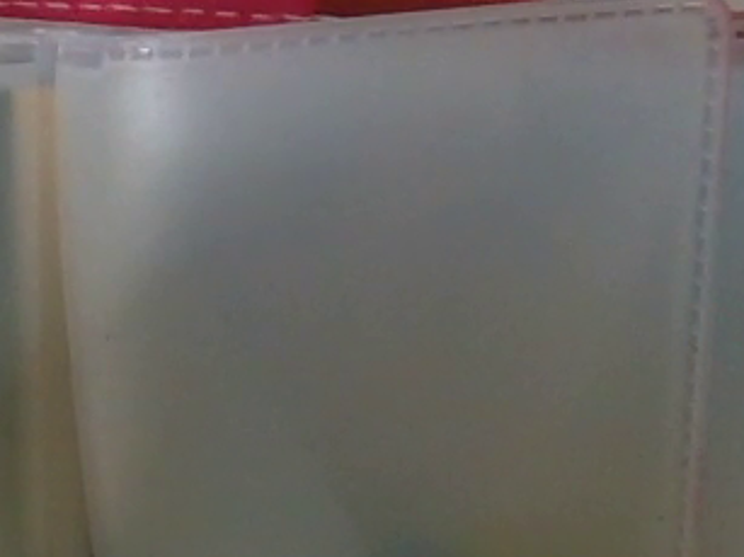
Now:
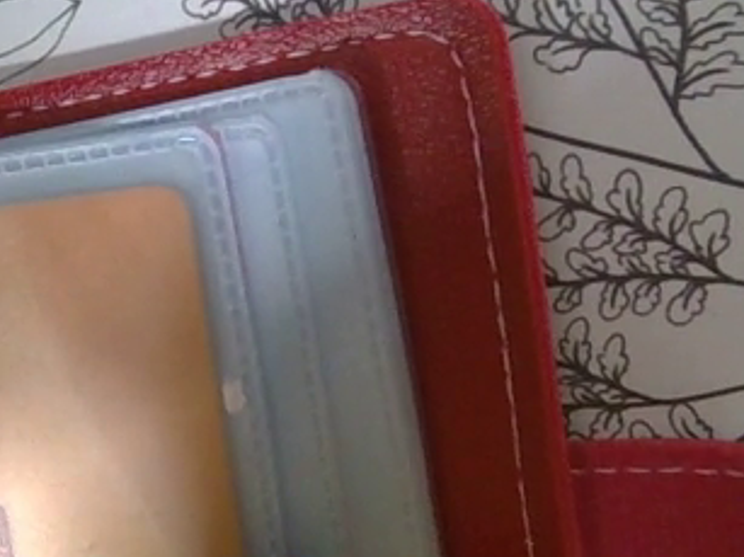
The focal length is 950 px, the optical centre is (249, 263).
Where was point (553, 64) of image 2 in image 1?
out of view
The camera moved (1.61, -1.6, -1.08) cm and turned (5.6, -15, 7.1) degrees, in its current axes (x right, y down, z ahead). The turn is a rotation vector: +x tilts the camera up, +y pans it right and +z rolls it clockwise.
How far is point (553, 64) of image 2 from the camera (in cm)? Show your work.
Same point in image 1: out of view, so can't triangulate
Depth ≈ 8.0 cm
